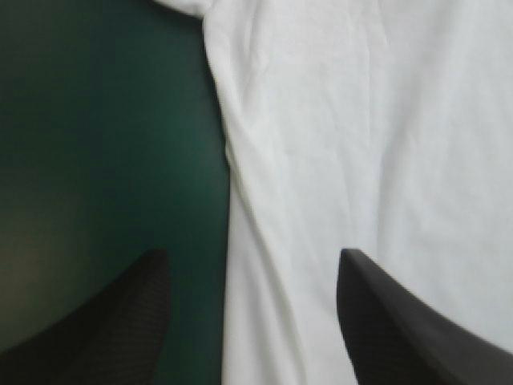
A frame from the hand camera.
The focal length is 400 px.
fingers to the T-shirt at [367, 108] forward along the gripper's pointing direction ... 12.5 centimetres.
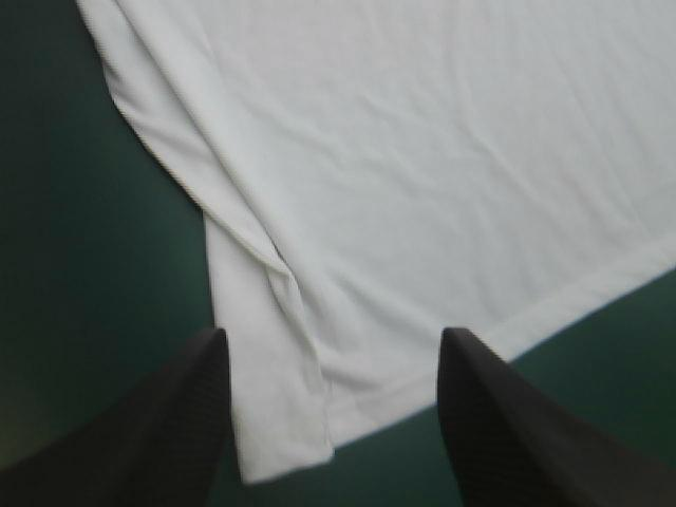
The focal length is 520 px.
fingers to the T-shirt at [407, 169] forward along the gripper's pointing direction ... 22.7 centimetres.
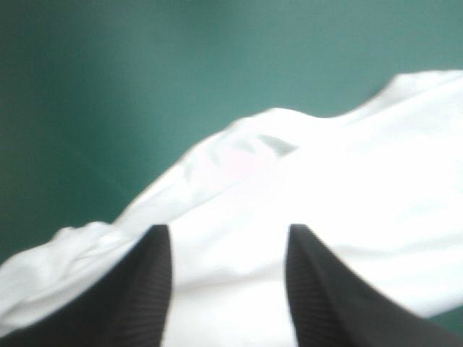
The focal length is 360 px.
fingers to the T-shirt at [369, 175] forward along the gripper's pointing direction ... 14.2 centimetres.
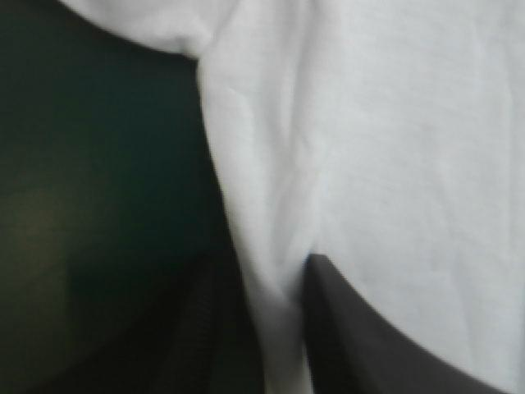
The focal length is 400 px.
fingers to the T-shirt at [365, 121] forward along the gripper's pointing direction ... 1.8 centimetres.
